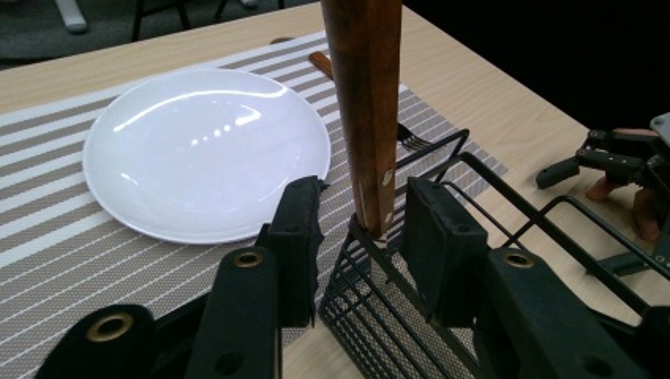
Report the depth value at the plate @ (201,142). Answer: 31.1 centimetres.
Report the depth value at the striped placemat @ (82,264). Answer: 23.5 centimetres.
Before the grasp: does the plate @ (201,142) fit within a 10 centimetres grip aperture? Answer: Nope.
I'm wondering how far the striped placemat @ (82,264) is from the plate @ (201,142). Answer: 13.2 centimetres.
